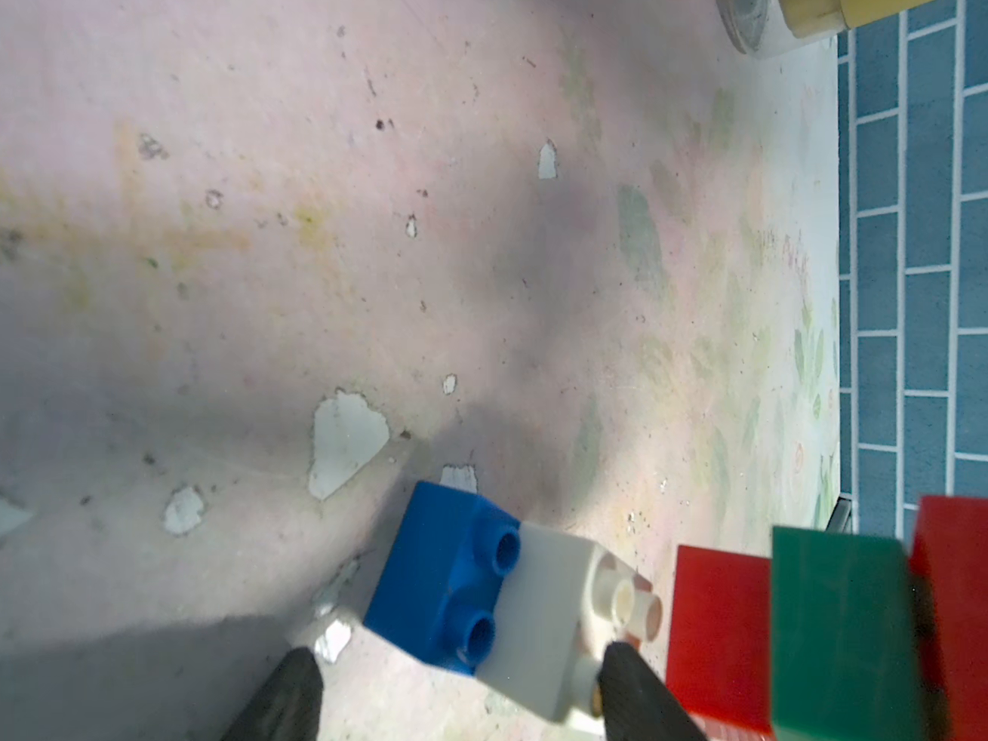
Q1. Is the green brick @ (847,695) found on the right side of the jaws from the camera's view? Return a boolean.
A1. True

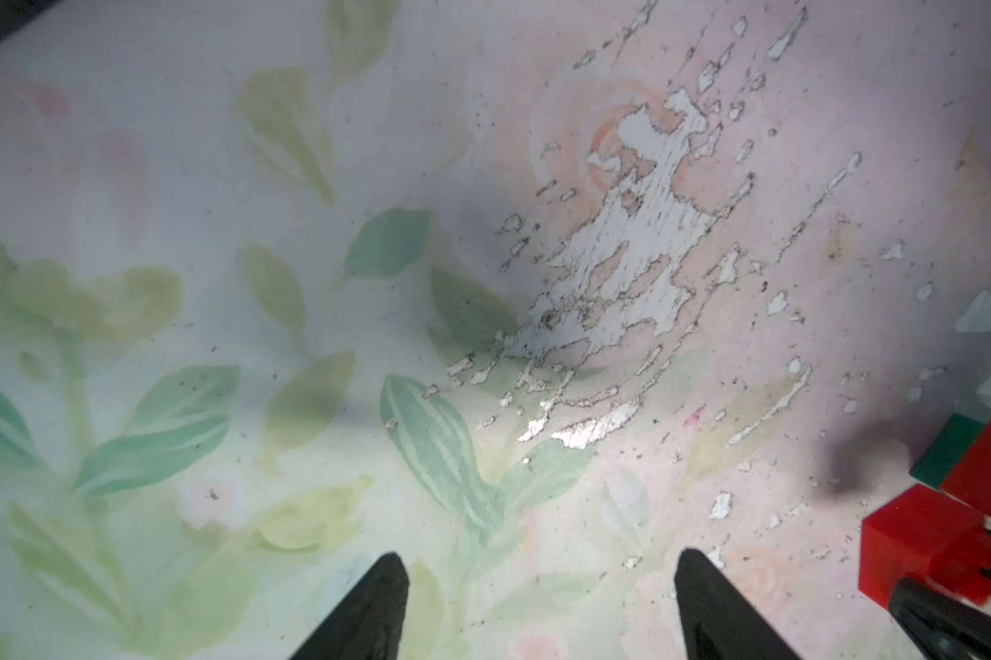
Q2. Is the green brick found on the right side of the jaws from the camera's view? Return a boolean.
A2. True

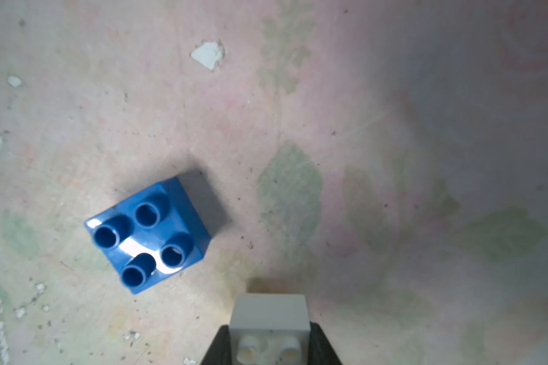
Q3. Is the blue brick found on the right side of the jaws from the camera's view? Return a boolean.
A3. False

